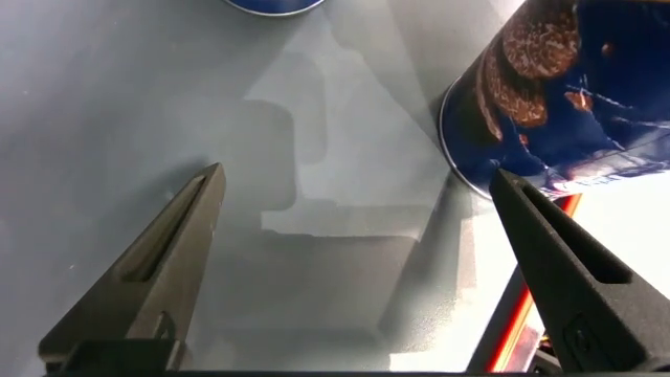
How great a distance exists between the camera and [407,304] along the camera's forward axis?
0.444ft

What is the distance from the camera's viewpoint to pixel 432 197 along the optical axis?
0.472ft

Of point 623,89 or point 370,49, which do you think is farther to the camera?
point 370,49

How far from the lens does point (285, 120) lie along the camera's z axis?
146mm

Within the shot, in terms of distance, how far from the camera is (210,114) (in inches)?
5.71

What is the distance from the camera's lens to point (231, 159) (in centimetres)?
14.1

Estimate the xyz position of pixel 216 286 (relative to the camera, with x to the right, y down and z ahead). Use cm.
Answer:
(-4.5, 3.5, 13.1)

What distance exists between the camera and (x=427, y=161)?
14.6 centimetres

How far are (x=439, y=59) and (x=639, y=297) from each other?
117 mm

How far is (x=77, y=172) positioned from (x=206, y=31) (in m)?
0.080

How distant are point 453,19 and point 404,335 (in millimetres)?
142

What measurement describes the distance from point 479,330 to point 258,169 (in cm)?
11.3

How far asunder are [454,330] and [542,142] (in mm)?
80

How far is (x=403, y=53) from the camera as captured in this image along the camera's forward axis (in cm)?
15.5

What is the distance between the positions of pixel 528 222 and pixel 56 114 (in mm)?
184

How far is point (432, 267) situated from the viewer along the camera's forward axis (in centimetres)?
14.0

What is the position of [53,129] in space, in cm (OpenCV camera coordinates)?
(-11.6, -2.7, 14.1)

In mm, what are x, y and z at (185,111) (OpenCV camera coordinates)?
(-63, -35, 145)

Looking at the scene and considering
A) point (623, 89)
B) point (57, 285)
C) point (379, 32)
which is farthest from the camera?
point (379, 32)

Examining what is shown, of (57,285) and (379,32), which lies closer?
(57,285)

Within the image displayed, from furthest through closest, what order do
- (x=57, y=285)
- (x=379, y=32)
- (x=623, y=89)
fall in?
(x=379, y=32) → (x=57, y=285) → (x=623, y=89)

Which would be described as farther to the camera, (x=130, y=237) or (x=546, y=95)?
(x=130, y=237)

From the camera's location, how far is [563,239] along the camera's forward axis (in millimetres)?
97
